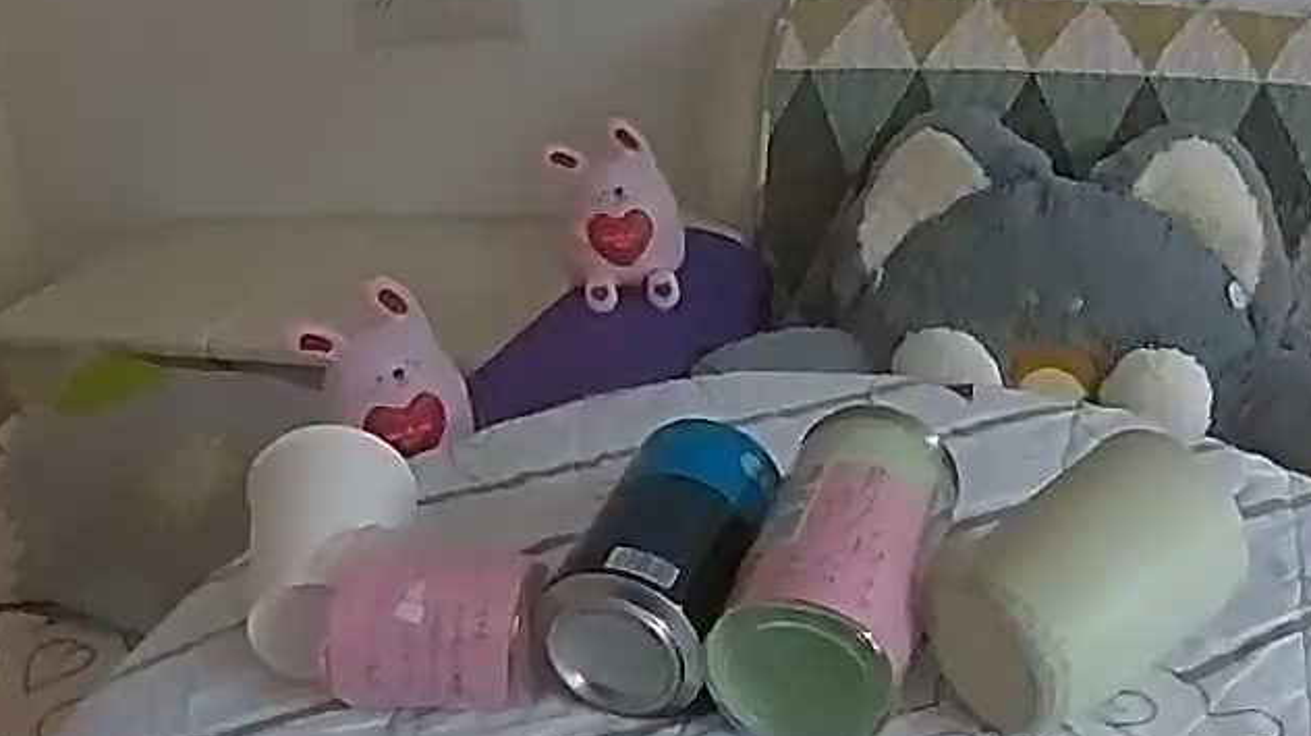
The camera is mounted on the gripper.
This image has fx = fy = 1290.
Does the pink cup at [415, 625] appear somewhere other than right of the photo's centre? yes
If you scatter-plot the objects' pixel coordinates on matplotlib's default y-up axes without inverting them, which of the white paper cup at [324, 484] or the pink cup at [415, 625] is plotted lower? the white paper cup
